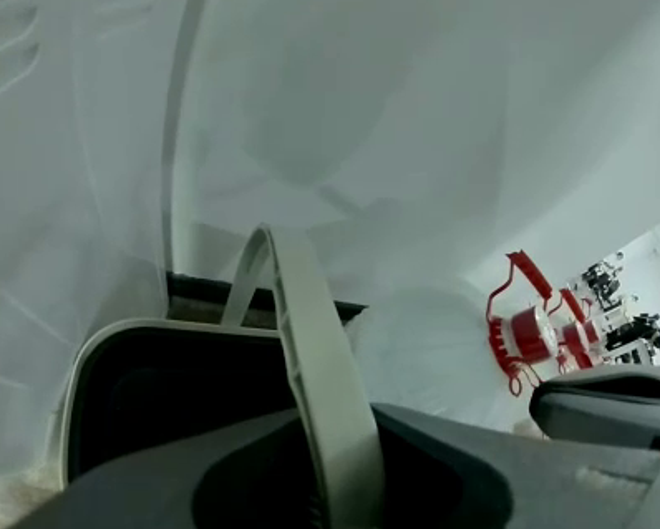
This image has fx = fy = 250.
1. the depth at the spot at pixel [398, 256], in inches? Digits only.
17.5
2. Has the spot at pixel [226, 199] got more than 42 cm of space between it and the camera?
no
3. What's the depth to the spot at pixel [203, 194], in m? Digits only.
0.306
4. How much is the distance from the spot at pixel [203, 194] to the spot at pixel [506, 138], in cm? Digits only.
39.1
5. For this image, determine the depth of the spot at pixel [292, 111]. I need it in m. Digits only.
0.232
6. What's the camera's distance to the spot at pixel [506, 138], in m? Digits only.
0.255
